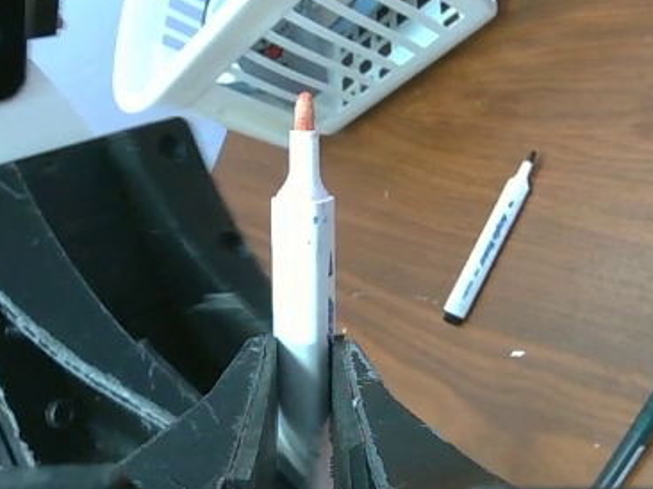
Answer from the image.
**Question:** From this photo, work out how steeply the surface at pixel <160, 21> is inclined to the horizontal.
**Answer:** 79 deg

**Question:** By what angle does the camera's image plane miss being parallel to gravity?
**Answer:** 35 deg

